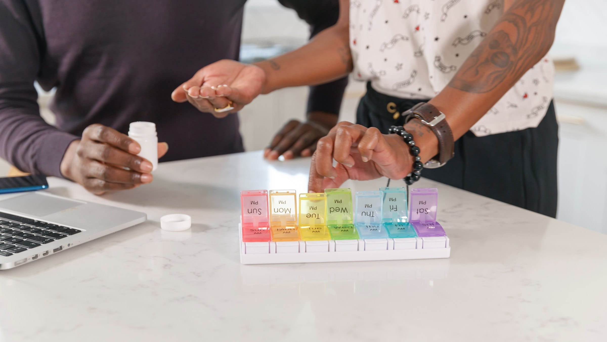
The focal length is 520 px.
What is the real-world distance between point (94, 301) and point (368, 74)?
80 centimetres

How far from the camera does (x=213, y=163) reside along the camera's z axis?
1194mm

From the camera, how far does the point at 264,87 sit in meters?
1.13

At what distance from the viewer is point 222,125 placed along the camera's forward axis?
154cm

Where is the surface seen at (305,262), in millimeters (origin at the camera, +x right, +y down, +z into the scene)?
(2, 123, 690)

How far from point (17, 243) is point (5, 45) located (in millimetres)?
706

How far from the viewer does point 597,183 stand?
225 centimetres

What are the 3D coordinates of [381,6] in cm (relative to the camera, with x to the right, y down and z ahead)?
(17, -36, 112)

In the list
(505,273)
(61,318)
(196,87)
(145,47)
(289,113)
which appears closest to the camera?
(61,318)

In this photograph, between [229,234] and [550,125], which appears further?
[550,125]

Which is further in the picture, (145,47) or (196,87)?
(145,47)

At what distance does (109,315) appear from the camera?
56 centimetres

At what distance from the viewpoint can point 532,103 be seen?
3.56ft

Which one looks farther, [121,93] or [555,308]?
[121,93]

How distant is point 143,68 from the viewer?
136 cm

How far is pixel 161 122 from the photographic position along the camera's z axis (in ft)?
4.71

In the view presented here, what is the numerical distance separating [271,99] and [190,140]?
140cm

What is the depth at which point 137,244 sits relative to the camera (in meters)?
0.75

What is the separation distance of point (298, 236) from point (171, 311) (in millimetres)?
208

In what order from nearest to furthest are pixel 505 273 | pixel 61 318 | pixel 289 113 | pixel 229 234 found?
pixel 61 318 < pixel 505 273 < pixel 229 234 < pixel 289 113

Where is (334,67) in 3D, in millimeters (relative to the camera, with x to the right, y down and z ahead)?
(74, -248, 1238)

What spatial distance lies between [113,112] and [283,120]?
1566 mm

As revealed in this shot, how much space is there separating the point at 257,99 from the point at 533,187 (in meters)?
1.89
